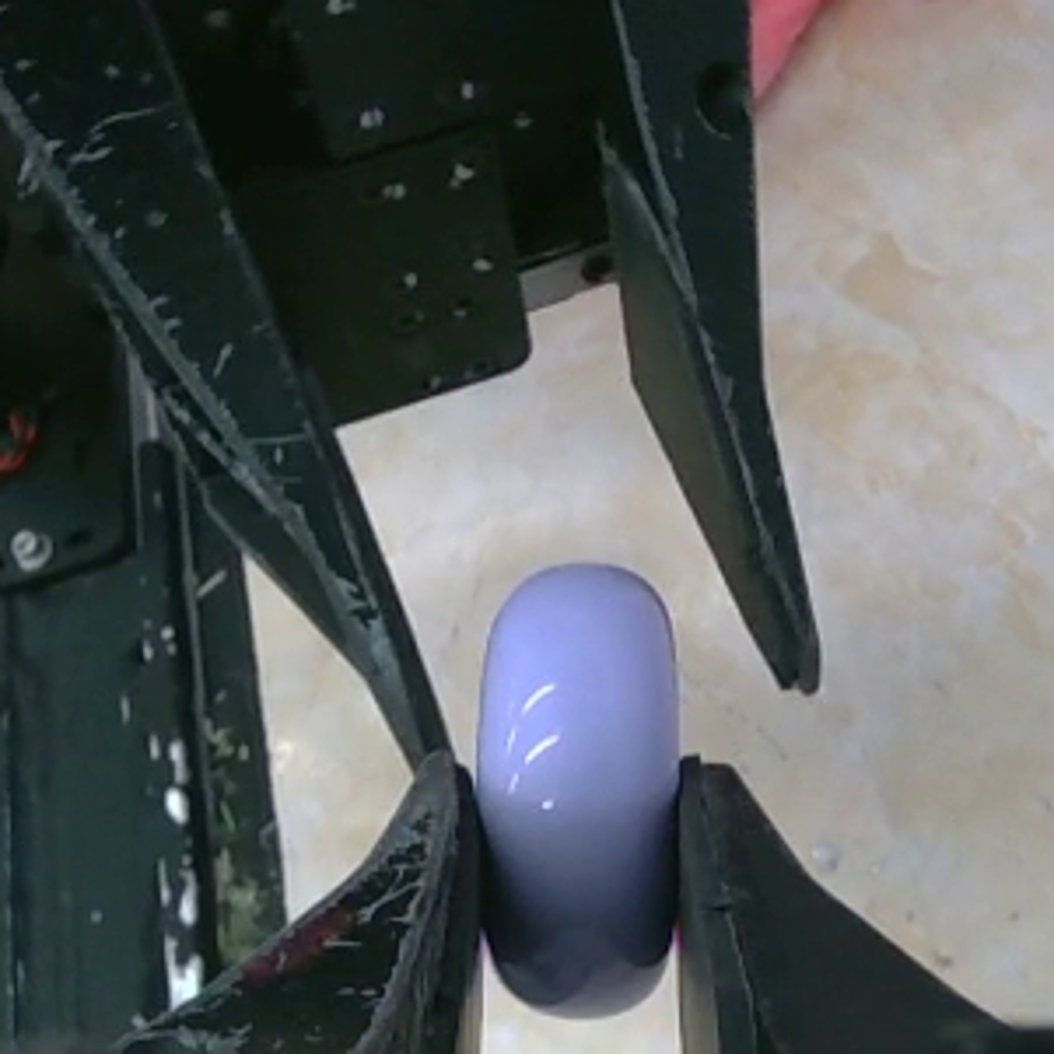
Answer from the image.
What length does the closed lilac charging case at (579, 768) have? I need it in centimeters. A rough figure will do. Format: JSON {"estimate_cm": 5}
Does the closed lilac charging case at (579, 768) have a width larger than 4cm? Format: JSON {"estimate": false}
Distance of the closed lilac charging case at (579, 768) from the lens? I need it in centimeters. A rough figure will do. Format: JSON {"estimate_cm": 13}
